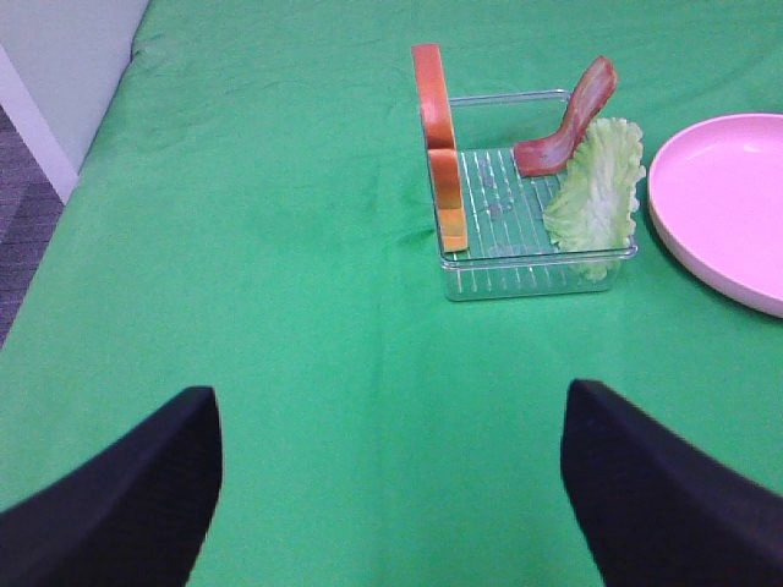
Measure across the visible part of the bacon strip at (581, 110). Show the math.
Physical span: about 10.9 cm
Edges: (523, 174), (616, 73)
Apparent span = sqrt((616 - 523)^2 + (174 - 73)^2) = 137 px
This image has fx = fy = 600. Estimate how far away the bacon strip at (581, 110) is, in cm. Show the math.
Distance = focal length * physical span / apparent span = 600 * 10.9 / 137 = 47.7 cm
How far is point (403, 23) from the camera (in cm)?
71.2
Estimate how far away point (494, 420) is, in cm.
38.3
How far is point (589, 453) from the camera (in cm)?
10.8
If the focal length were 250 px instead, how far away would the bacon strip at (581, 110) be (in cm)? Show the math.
Distance = focal length * physical span / apparent span = 250 * 10.9 / 137 = 19.9 cm
